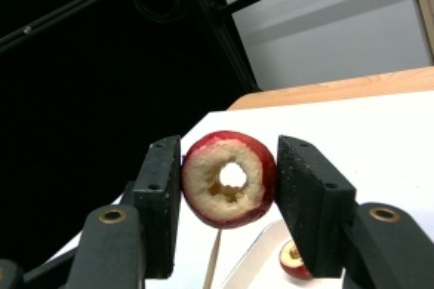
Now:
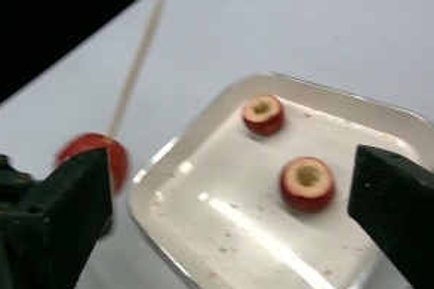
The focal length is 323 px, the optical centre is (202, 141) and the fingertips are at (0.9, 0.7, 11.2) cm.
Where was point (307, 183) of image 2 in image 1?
out of view
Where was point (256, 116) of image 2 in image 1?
[292, 260]
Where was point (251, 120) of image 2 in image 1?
[287, 265]
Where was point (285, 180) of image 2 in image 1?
out of view
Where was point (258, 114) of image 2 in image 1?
[293, 259]
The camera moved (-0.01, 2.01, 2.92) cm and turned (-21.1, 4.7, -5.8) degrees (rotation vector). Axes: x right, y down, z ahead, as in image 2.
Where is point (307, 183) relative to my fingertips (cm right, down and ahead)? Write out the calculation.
Match in image 1: out of view, so can't triangulate
Depth ≈ 17.8 cm
Right of the camera = (x - centre x) * depth / focal length = (307 - 202) * 17.8 / 323 = 5.8 cm
Down from the camera = (y - centre y) * depth / focal length = (183 - 141) * 17.8 / 323 = 2.3 cm
From the fingertips = (right, down, depth) - fingertips = (5.8, 2.3, 17.8) - (0.9, 0.7, 11.2) = (4.9, 1.6, 6.6) cm
Between the fingers? no
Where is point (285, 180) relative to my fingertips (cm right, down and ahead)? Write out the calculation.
Match in image 1: out of view, so can't triangulate
Depth ≈ 17.8 cm
Right of the camera = (x - centre x) * depth / focal length = (285 - 202) * 17.8 / 323 = 4.6 cm
Down from the camera = (y - centre y) * depth / focal length = (180 - 141) * 17.8 / 323 = 2.1 cm
From the fingertips = (right, down, depth) - fingertips = (4.6, 2.1, 17.8) - (0.9, 0.7, 11.2) = (3.7, 1.4, 6.6) cm
Between the fingers? no
